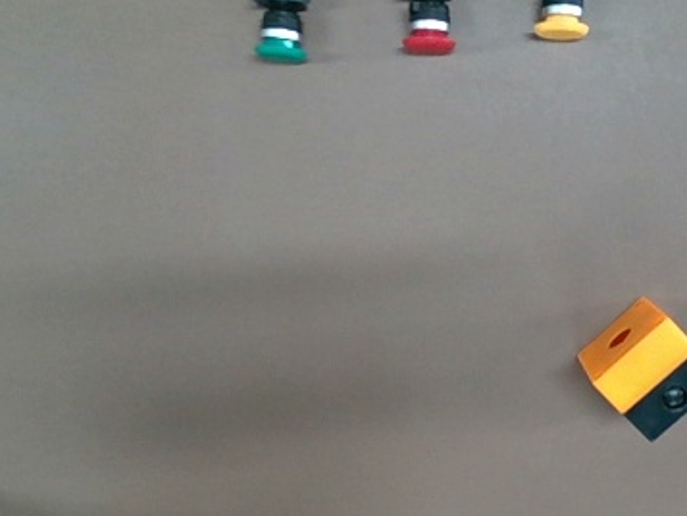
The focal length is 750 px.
Could you check if the surface at <441, 103> is closer to the camera than 0.23m? Yes or no? Answer: No
Checking: how far is the surface at <535, 457> from the surface at <441, 103> (m)? Answer: 0.300
Give the depth of the surface at <208, 74> relative to the camera. Answer in m. Answer: 0.595
How far away from the viewer does the surface at <245, 176> sit (m)? Answer: 0.603
In this image, is the surface at <395, 99> over 0.3m away from the camera? Yes or no? Answer: Yes
How far from the surface at <634, 491> is the surface at <395, 99> (m)? Answer: 0.380
